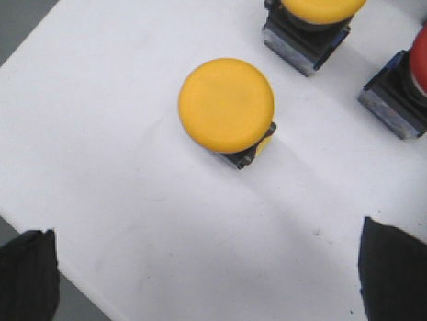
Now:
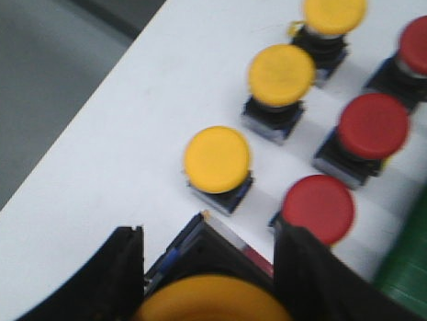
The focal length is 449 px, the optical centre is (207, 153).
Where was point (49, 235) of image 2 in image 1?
[81, 75]
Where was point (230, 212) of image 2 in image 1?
[314, 67]
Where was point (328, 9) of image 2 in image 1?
out of view
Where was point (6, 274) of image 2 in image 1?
[29, 114]
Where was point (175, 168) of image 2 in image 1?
[244, 10]
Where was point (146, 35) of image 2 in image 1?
out of view
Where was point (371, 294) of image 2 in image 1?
on the gripper
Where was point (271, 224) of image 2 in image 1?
[365, 88]
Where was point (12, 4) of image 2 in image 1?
out of view
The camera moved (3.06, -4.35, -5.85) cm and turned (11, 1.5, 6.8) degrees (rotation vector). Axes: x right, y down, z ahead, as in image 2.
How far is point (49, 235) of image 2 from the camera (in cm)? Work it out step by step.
In image 1: (81, 75)
Lens distortion: small
Corrected for the turn = (81, 75) rotated by (-11, -1.5, -6.8) degrees = (67, 178)
Shift in y = 178 − 235 = -57 px
Pixels from centre = 178 − 153 = 25 px
Depth = (focal length × move down − pixels from centre × move ahead) ÷ shift = (449 × (-4.35) − 25 × (-5.85)) ÷ (-57) = (-1953.15 − (-146.25)) ÷ (-57) = -1806.9 ÷ (-57) = 31.7 cm
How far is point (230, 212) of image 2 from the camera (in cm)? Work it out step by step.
In image 1: (314, 67)
Lens distortion: small
Corrected for the turn = (314, 67) rotated by (-11, -1.5, -6.8) degrees = (294, 143)
Shift in y = 143 − 212 = -69 px
Pixels from centre = 143 − 153 = -10 px
Depth = (focal length × move down − pixels from centre × move ahead) ÷ shift = (449 × (-4.35) − (-10) × (-5.85)) ÷ (-69) = (-1953.15 − 58.5) ÷ (-69) = -2011.65 ÷ (-69) = 29.2 cm
